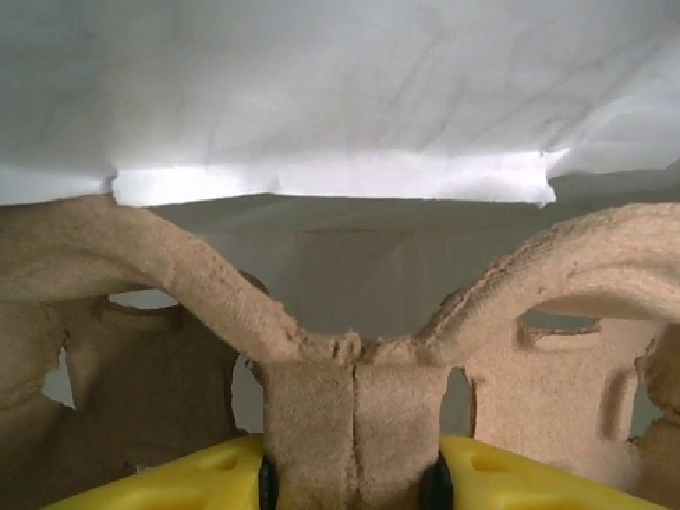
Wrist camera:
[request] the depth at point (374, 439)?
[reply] 7.3 cm
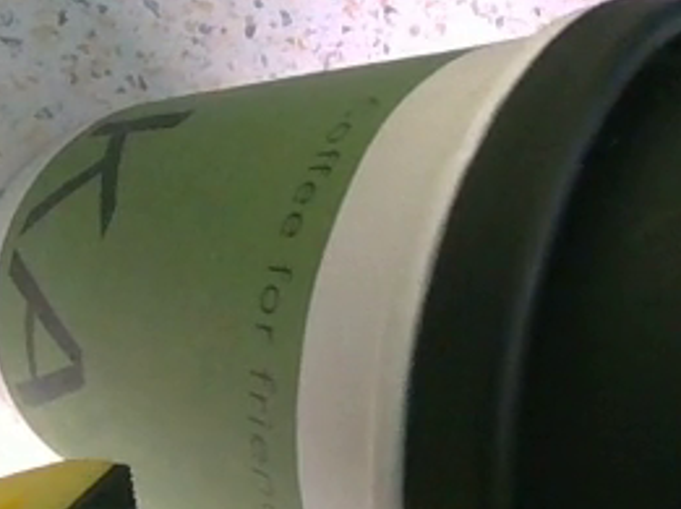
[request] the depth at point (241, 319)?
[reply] 10.5 cm
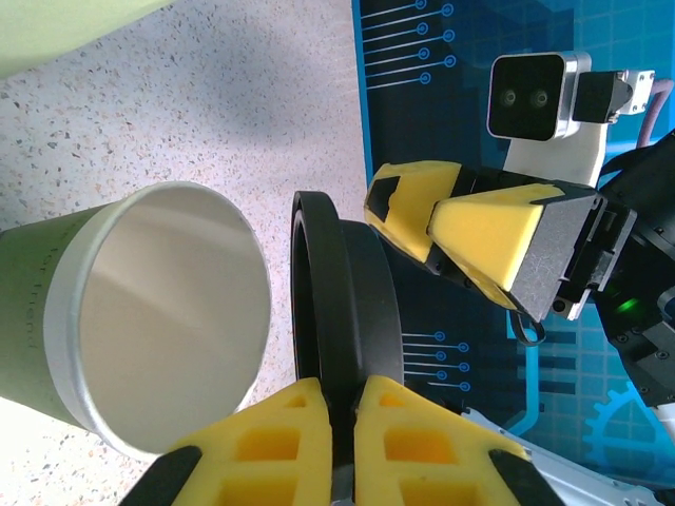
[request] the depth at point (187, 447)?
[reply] 6.2 cm
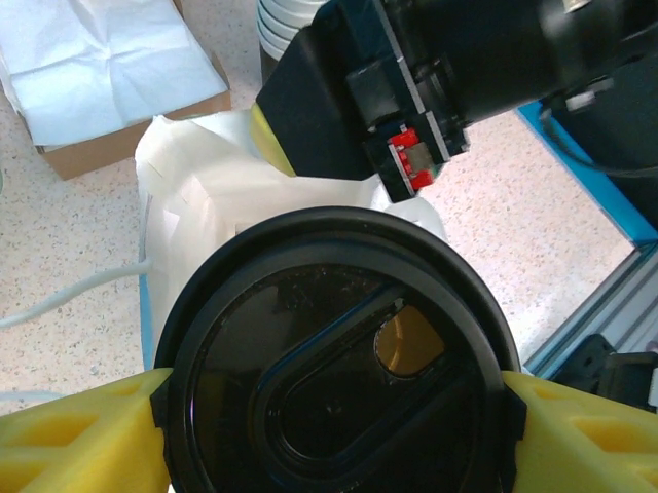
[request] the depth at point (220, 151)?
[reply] 20.1 cm
